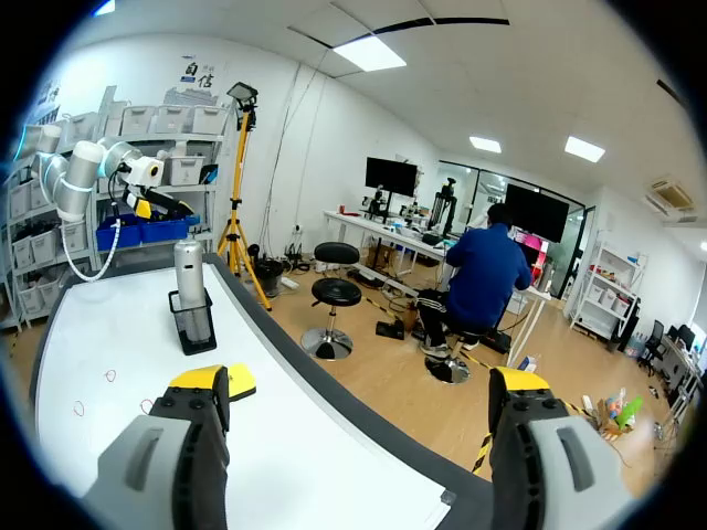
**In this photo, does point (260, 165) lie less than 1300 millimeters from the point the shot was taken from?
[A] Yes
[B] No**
B

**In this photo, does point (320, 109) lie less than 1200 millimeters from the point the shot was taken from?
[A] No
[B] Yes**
A

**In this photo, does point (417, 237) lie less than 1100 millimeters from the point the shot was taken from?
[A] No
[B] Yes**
A

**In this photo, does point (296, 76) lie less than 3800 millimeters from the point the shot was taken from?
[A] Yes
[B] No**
A

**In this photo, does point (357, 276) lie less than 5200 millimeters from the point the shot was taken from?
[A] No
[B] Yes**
B

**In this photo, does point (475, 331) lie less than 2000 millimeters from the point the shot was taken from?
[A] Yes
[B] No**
A

